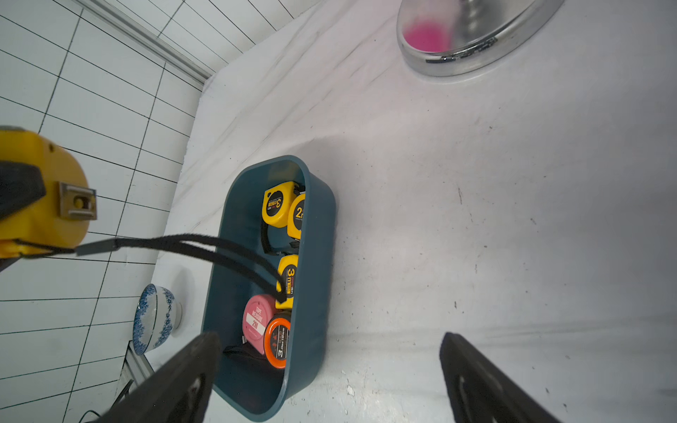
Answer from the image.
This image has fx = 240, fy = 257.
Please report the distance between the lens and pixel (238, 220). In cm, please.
It's 34.0 cm away.
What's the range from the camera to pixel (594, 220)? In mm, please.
154 mm from the camera.
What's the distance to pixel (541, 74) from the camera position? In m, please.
Depth: 0.190 m.
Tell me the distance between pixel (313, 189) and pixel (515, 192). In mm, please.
Straight line: 170 mm.
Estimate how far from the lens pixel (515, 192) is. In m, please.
Around 0.184 m.
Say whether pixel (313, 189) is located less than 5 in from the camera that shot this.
nope
